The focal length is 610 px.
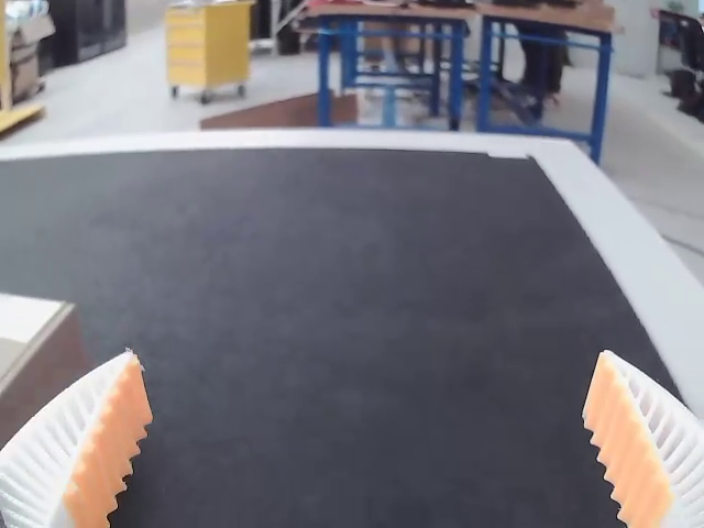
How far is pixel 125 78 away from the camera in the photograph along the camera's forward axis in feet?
17.959

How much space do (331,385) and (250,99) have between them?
4374 millimetres

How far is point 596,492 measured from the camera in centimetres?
32.8

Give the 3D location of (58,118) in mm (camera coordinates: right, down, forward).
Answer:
(-2515, -1329, 4304)

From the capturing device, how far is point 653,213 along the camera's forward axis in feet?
9.876

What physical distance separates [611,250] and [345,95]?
277.7cm

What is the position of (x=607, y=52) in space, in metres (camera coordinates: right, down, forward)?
(1.276, -1.163, 2.681)

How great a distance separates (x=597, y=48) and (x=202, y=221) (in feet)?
8.834

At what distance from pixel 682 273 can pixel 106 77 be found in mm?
6236

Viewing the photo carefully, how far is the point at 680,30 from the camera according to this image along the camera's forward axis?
19.503 feet

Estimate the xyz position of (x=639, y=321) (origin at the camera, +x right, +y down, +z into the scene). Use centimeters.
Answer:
(25.9, 4.1, 50.7)

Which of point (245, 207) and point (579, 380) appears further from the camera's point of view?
point (245, 207)

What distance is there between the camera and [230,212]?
0.718 metres

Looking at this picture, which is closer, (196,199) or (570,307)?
(570,307)

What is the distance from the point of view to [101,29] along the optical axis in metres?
6.202

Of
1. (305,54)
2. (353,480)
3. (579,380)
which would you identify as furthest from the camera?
(305,54)

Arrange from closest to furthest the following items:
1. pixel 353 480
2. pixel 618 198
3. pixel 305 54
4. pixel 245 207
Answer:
pixel 353 480 < pixel 245 207 < pixel 618 198 < pixel 305 54

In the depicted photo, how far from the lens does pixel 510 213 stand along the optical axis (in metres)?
0.728

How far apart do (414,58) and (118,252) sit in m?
5.023

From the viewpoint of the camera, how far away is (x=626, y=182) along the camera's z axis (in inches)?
135.75

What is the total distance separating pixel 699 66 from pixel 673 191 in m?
3.518

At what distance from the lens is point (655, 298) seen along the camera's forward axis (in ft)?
1.874

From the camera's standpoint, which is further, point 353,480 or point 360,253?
point 360,253
